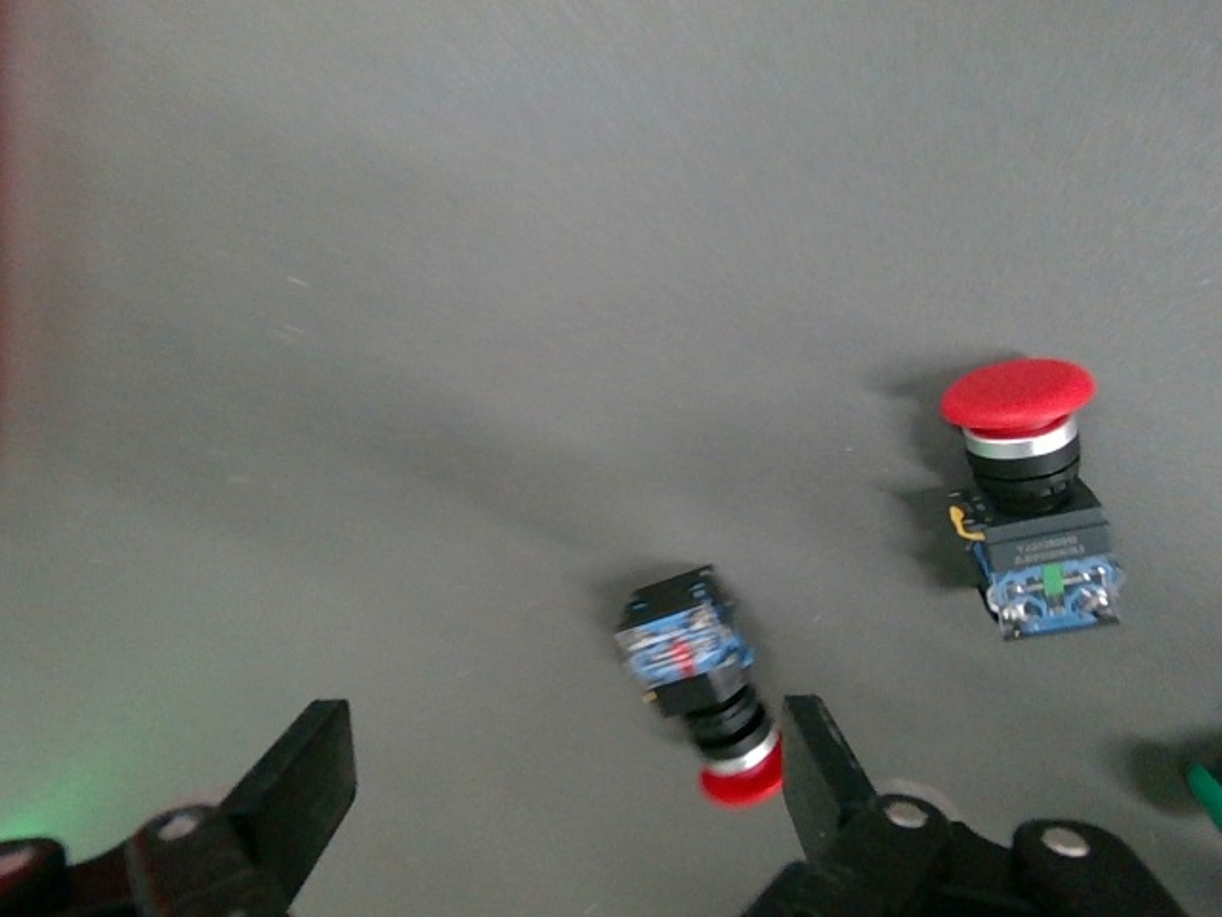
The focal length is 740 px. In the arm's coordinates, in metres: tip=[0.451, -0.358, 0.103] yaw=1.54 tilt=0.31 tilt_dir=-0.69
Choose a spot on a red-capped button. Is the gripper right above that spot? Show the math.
Red-capped button: at (1012, 400)
Spot straight below the gripper: (647, 538)
Offset right in the image ≈ 0.106 m
Offset up in the image ≈ 0.061 m
Image right, in the arm's axes = (cos(yaw), sin(yaw)) = (cos(1.54), sin(1.54)) = (0.031, 1.000)
Image up, in the arm's axes = (-sin(yaw), cos(yaw)) = (-1.000, 0.031)
Move = offset right * image right + offset up * image up = 0.106 * (0.031, 1.000) + 0.061 * (-1.000, 0.031) = (-0.058, 0.108) m
Goal = tip + move = (0.451, -0.358) + (-0.058, 0.108) = (0.393, -0.250) m
Length of the move = sqrt((-0.058)^2 + 0.108^2) = 0.123 m
Lined up (within 0.02 m)? 0.123 >= 0.02, so no
